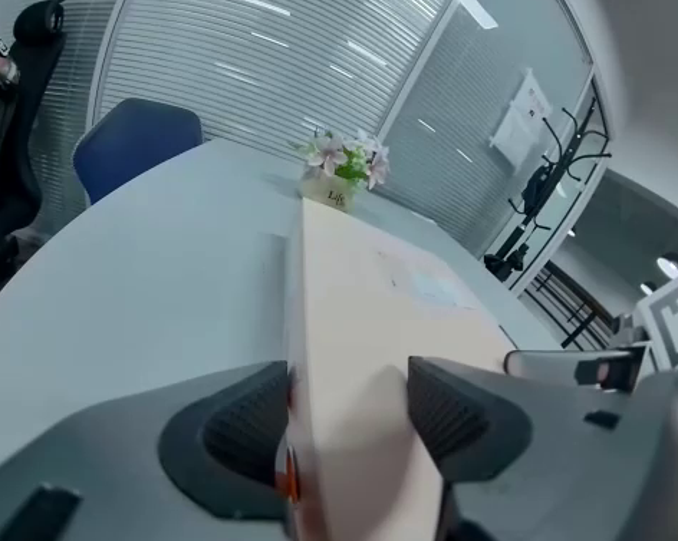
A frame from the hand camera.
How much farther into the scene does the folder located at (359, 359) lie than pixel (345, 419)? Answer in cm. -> 2.4
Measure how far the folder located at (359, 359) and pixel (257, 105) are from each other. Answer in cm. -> 80.0
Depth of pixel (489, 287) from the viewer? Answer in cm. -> 53.5
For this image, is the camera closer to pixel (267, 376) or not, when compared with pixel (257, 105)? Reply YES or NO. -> YES
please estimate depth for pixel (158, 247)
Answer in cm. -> 17.5
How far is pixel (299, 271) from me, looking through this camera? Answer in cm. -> 13.4
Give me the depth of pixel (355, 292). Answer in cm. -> 13.2
